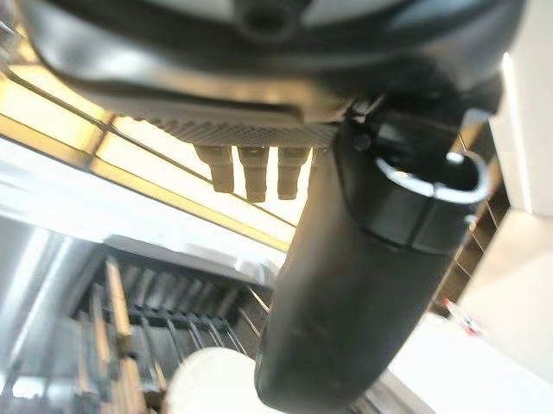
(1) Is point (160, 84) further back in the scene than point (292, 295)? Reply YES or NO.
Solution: NO
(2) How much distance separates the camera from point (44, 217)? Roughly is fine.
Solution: Looks like 258 millimetres.
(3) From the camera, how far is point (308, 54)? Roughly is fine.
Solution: Its depth is about 43 millimetres.
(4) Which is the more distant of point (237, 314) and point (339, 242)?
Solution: Point (237, 314).
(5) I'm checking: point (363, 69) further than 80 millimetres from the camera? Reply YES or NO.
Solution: NO
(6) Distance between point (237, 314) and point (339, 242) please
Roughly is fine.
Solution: Close to 381 millimetres.
